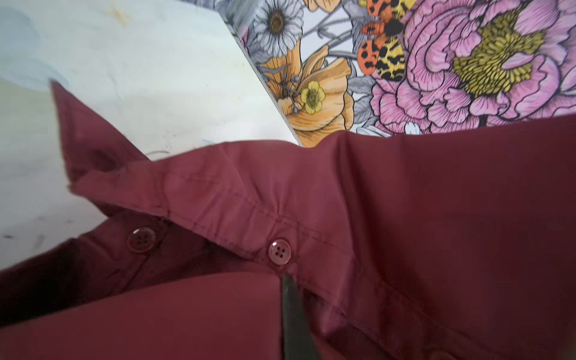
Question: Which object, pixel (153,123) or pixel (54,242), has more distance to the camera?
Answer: pixel (153,123)

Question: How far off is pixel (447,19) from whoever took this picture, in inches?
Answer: 12.0

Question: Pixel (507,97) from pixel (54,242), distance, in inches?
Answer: 21.5

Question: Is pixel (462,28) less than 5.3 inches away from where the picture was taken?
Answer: no

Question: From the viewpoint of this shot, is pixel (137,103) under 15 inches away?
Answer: yes

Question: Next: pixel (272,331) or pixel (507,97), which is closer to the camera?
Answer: pixel (272,331)

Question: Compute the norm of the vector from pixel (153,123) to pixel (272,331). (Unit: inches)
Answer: 9.4

